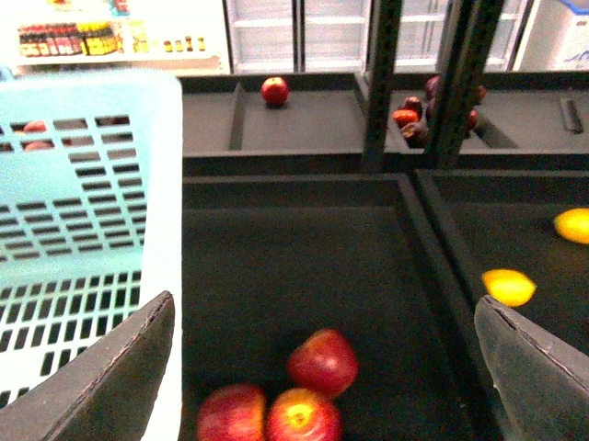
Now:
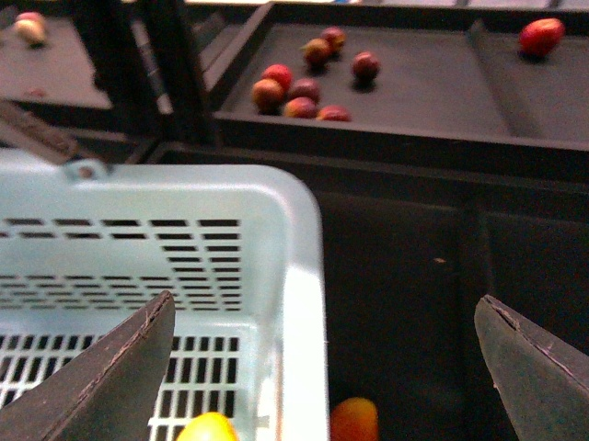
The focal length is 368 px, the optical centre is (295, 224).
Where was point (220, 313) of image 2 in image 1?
[135, 249]
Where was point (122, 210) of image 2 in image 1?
[27, 110]
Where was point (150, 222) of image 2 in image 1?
[54, 124]
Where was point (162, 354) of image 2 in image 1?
on the gripper
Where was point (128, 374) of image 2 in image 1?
on the gripper
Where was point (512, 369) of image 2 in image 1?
on the gripper
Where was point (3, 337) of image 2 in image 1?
out of view
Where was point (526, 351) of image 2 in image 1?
on the gripper
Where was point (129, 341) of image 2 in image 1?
on the gripper
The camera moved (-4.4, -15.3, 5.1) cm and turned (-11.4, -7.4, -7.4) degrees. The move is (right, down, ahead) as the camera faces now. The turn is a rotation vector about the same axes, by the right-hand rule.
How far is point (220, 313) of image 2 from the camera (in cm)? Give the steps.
In image 1: (135, 249)
Lens distortion: small
With the camera's turn undone = (135, 249) rotated by (11.4, 7.4, 7.4) degrees = (190, 159)
Disparity in y = 159 − 313 = -154 px
Pixels from centre = 159 − 224 = -65 px
Depth = (focal length × move down − pixels from centre × move ahead) ÷ disparity = (368 × (-15.3) − (-65) × 5.1) ÷ (-154) = (-5630.4 − (-331.5)) ÷ (-154) = -5298.9 ÷ (-154) = 34.4 cm
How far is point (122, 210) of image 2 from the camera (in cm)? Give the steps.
In image 1: (27, 110)
Lens distortion: small
With the camera's turn undone = (27, 110) rotated by (11.4, 7.4, 7.4) degrees = (95, 5)
Disparity in y = 5 − 210 = -205 px
Pixels from centre = 5 − 224 = -219 px
Depth = (focal length × move down − pixels from centre × move ahead) ÷ disparity = (368 × (-15.3) − (-219) × 5.1) ÷ (-205) = (-5630.4 − (-1116.9)) ÷ (-205) = -4513.5 ÷ (-205) = 22.0 cm
